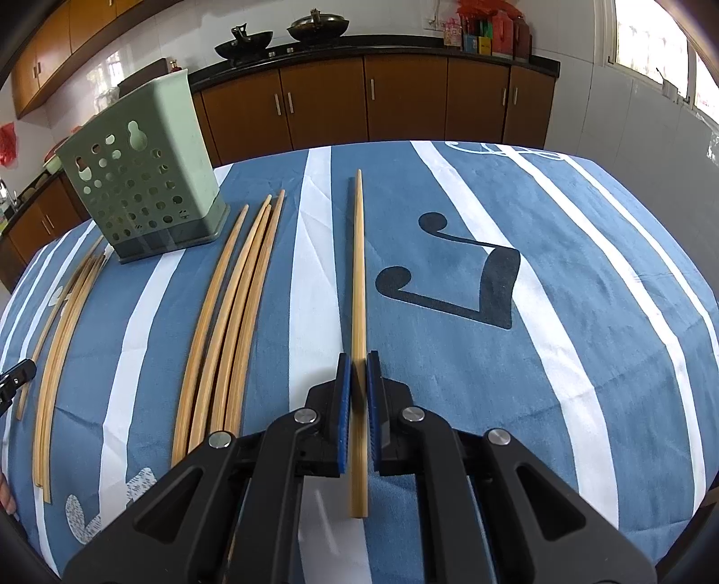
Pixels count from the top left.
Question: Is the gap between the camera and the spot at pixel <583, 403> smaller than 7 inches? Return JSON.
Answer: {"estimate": true}

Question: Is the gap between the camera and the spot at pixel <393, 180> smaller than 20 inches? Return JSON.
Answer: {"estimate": true}

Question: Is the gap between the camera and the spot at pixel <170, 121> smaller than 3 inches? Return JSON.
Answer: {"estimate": false}

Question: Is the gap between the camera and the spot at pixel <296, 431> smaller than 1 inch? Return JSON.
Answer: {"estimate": false}

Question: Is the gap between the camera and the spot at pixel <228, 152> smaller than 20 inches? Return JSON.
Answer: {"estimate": false}

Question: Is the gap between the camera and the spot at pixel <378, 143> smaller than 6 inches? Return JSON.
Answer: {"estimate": false}

